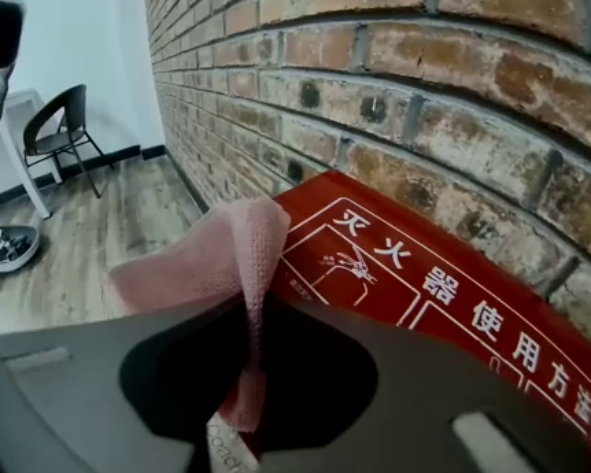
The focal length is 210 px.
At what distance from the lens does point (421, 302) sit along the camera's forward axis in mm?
122

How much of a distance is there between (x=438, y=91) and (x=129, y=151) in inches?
73.69

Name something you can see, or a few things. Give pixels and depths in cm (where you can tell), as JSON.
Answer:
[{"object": "box", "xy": [436, 289], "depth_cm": 12.7}, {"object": "cloth", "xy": [210, 262]}]

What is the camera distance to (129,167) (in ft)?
3.88

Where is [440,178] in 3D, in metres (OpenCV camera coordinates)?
(0.130, -0.045, 0.165)

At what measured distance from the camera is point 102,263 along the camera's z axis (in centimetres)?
65.3

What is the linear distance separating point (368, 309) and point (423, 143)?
145 millimetres

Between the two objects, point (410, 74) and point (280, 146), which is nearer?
point (410, 74)

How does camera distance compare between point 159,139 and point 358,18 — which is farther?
point 159,139

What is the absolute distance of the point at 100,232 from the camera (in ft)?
2.47

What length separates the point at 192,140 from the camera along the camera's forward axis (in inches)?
26.81

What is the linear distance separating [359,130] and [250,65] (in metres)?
0.23

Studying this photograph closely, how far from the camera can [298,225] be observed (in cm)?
16.3

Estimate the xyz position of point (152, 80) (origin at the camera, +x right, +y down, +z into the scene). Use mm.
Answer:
(-982, -1072, 957)

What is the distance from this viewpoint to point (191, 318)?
0.240ft

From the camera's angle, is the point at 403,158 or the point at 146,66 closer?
the point at 403,158

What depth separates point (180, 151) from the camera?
939mm

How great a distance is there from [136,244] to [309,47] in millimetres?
958
